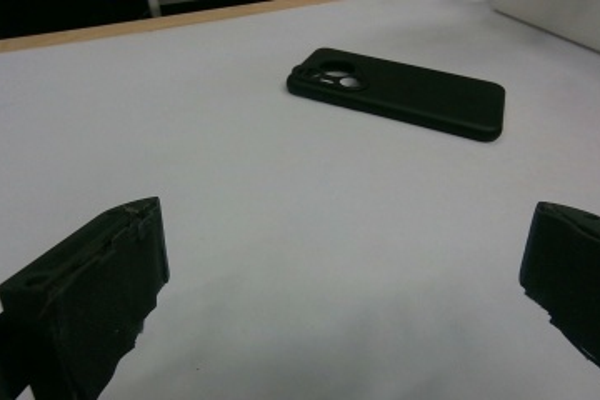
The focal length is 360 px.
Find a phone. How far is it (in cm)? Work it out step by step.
Position in the image: (399, 90)
Endpoints: (292, 70), (503, 115)
Size in pixels = sqrt((503 - 292)^2 + (115 - 70)^2) = 216 px
Real size ≈ 16.3 cm
Depth = focal length * real size / size in pixels = 360 * 16.3 / 216 = 27.2 cm
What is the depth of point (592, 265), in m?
0.072
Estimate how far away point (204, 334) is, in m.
0.151
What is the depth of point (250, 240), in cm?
18.6
